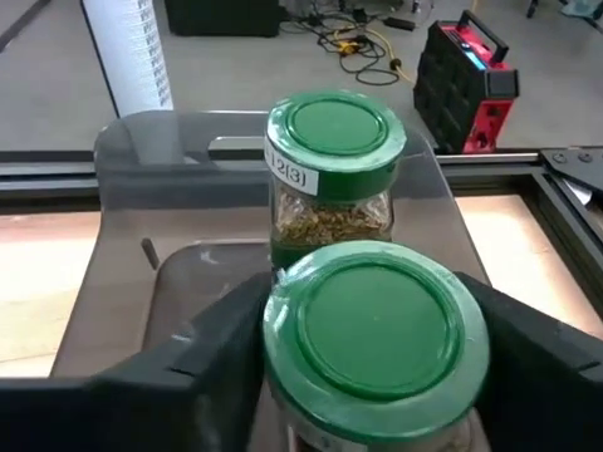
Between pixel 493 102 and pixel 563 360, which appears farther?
pixel 493 102

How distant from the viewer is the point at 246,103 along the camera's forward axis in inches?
73.86

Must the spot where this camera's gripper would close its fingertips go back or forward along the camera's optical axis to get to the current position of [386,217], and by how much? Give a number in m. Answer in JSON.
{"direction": "forward", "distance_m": 0.030}

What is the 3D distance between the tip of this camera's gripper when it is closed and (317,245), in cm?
3.5

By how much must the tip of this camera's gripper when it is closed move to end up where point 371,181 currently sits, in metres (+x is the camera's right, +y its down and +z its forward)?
(0.003, -0.031, 0.015)

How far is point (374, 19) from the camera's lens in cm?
260.5

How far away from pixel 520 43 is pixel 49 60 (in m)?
2.694

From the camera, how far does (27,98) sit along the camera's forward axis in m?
1.854

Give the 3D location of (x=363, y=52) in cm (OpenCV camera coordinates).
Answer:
(35.5, -98.8, 229.9)

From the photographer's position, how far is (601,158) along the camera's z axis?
0.275 m

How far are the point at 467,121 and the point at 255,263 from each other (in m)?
1.485

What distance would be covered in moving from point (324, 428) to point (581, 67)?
2981mm

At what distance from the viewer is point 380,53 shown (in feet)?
7.539

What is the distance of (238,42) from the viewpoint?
7.524 feet

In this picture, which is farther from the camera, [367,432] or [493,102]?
[493,102]

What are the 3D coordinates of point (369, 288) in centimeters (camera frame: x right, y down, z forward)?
(1.4, 1.3, 8.4)

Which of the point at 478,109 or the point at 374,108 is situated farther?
the point at 478,109

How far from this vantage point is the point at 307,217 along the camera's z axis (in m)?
0.134

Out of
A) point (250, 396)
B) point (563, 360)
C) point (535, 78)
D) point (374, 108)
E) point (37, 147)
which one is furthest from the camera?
point (535, 78)

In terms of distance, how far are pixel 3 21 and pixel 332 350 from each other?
3020mm

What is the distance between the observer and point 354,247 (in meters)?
0.091

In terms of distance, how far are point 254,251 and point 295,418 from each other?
0.512ft

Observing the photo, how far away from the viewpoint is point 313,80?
80.74 inches

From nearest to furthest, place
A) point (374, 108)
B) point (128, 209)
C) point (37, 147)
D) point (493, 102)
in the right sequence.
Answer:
point (374, 108), point (128, 209), point (493, 102), point (37, 147)

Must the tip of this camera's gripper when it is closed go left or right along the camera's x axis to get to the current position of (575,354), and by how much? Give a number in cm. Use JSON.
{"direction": "right", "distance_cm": 2.5}

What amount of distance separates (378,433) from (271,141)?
8.7cm

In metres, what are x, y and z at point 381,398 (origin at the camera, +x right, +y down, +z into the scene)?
(0.014, 0.030, 0.072)
